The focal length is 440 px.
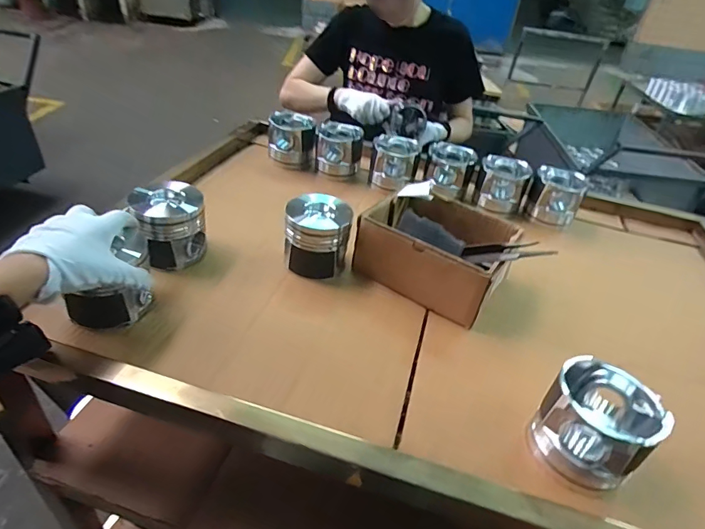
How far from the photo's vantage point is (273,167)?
0.923 m

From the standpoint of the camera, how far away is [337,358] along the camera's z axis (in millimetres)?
523

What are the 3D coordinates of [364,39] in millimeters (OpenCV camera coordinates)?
(33, -622, 1219)

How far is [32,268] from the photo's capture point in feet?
1.256

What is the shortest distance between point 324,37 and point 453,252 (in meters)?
0.948

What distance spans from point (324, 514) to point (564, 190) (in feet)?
2.144

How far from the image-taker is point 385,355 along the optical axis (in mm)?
538

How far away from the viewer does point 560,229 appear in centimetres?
83.2

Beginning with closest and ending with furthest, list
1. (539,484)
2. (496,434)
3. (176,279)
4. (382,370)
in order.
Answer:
(539,484) < (496,434) < (382,370) < (176,279)

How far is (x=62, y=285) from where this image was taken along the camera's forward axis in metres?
0.403

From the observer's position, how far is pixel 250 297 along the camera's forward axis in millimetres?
582

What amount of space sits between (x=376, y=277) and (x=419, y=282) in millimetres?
81

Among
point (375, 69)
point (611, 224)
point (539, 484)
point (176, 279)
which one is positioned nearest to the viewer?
point (539, 484)

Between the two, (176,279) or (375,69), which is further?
(375,69)

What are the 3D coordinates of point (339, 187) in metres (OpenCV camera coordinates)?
(-0.028, -0.163, 0.927)

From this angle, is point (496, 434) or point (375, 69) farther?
point (375, 69)

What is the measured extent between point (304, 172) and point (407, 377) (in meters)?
0.561

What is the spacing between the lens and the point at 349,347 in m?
0.542

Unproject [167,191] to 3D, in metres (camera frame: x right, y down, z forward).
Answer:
(-0.246, -0.097, 0.587)

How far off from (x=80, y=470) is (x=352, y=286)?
17.21 inches

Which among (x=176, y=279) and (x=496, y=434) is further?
(x=176, y=279)

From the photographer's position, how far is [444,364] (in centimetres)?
53.7

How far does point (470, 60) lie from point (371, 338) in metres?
1.010
